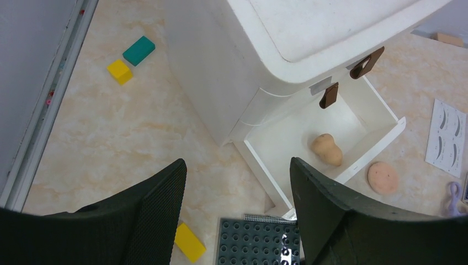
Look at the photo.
Range to the round peach puff at pixel (383, 177)?
[1] 0.43m [2] 0.82m [3] 0.22m [4] 0.11m
[1]
More than 0.056m wide: is that true of the peach sponge at pixel (326, 149)?
[1] Yes [2] No
[2]
Tell me the distance from the viewpoint to the peach sponge at pixel (326, 149).
[1] 0.38m [2] 0.13m [3] 0.22m
[1]
